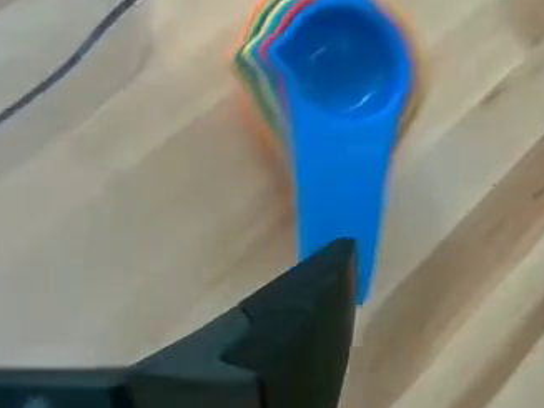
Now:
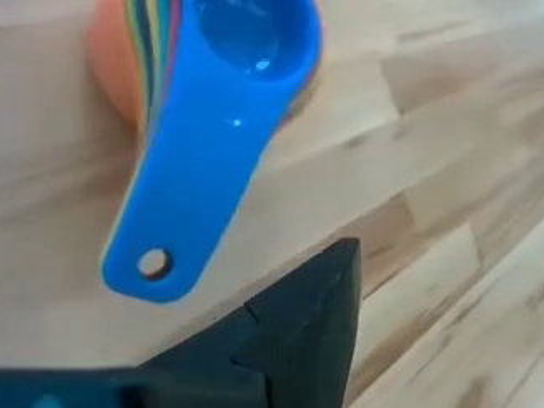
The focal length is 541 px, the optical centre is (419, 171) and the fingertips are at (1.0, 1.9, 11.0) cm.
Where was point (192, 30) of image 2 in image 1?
[300, 98]
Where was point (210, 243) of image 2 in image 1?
[370, 248]
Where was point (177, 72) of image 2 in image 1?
[299, 136]
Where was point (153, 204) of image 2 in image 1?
[316, 235]
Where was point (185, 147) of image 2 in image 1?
[323, 195]
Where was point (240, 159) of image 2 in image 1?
[367, 181]
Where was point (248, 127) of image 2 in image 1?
[366, 155]
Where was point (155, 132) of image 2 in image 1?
[299, 185]
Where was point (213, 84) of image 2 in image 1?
[329, 134]
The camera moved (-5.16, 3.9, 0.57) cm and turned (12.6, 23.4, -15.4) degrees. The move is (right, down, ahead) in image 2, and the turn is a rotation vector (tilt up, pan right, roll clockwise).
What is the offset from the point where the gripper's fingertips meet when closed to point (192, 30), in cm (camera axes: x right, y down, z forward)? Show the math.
Same point in image 1: (300, 98)
Lens distortion: small
Corrected for the turn = (300, 98) rotated by (-12.6, -23.4, 15.4) degrees = (48, 147)
Shift in x = 48 − 192 = -144 px
Pixels from centre = 48 − 419 = -371 px
Depth = (focal length × move right − pixels from centre × move ahead) / shift = (541 × (-5.16) − (-371) × 0.57) / (-144) = (-2791.56 − (-211.47)) / (-144) = -2580.09 / (-144) = 17.9 cm
Right of the camera = (x − centre x) × depth / focal length = (192 − 419) × 17.9 / 541 = -7.5 cm
Down from the camera = (y − centre y) × depth / focal length = (30 − 171) × 17.9 / 541 = -4.7 cm
From the fingertips = (right, down, depth) − fingertips = (-7.5, -4.7, 17.9) − (1.0, 1.9, 11.0) = (-8.5, -6.6, 6.9) cm
If I closed now, would that point be between the fingertips? no
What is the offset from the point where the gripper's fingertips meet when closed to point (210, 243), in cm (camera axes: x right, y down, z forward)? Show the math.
Same point in image 1: (370, 248)
Lens distortion: small
Corrected for the turn = (370, 248) rotated by (-12.6, -23.4, 15.4) degrees = (73, 343)
Shift in x = 73 − 210 = -137 px
Pixels from centre = 73 − 419 = -346 px
Depth = (focal length × move right − pixels from centre × move ahead) / shift = (541 × (-5.16) − (-346) × 0.57) / (-137) = (-2791.56 − (-197.22)) / (-137) = -2594.34 / (-137) = 18.9 cm
Right of the camera = (x − centre x) × depth / focal length = (210 − 419) × 18.9 / 541 = -7.3 cm
Down from the camera = (y − centre y) × depth / focal length = (243 − 171) × 18.9 / 541 = 2.5 cm
From the fingertips = (right, down, depth) − fingertips = (-7.3, 2.5, 18.9) − (1.0, 1.9, 11.0) = (-8.3, 0.6, 7.9) cm
If I closed now, would that point be between the fingertips? no
